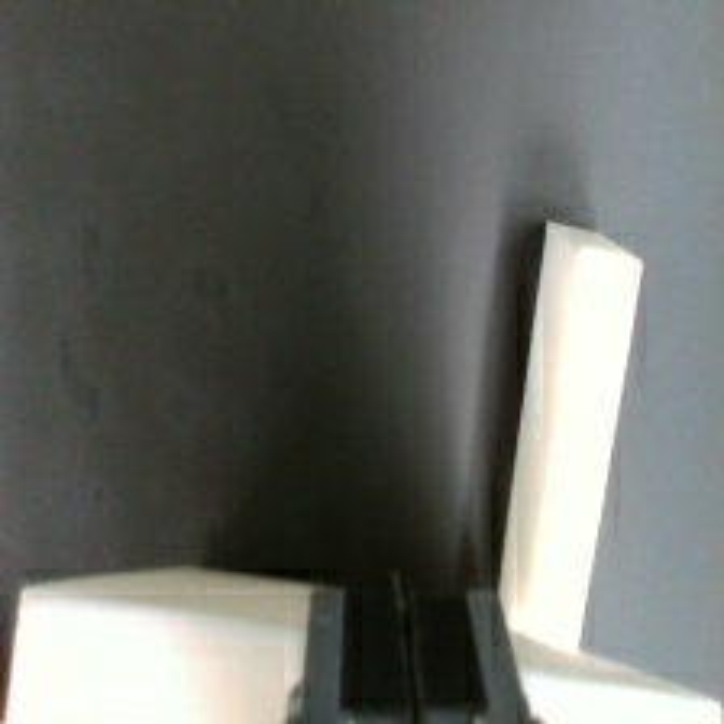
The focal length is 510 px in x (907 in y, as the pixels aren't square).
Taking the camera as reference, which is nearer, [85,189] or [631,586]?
[85,189]

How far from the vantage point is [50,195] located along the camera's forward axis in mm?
185

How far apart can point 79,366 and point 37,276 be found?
0.023 m

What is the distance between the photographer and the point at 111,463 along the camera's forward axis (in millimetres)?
204

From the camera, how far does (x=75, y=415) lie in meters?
0.199

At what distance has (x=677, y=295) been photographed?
202 mm

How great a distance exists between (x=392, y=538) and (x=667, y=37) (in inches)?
5.85

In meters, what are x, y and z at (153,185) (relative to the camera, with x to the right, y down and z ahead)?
(-0.077, -0.035, 0.186)

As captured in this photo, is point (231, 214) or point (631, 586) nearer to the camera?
point (231, 214)

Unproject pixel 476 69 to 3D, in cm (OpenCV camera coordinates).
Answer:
(3.9, -5.8, 18.4)

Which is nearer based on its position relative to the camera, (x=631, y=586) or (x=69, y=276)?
(x=69, y=276)

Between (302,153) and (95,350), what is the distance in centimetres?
9.0

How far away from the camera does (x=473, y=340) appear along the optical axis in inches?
7.93

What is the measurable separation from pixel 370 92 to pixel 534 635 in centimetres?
12.8

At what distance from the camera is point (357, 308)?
0.197 m

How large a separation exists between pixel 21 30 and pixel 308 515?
14.2cm

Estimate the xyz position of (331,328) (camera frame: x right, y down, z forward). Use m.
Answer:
(-0.014, -0.006, 0.198)

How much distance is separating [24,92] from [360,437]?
140mm

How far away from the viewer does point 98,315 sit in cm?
19.3

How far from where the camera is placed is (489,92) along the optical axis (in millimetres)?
185

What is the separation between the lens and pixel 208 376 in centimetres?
19.9
